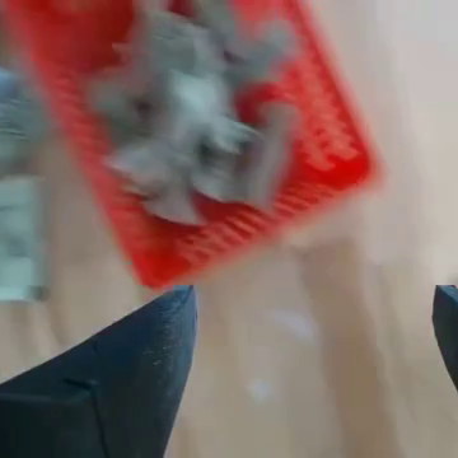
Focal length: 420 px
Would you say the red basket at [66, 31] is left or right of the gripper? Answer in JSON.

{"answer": "left"}

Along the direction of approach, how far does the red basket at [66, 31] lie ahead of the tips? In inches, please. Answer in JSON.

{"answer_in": 5.2}

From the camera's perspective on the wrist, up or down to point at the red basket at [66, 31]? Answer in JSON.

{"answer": "up"}

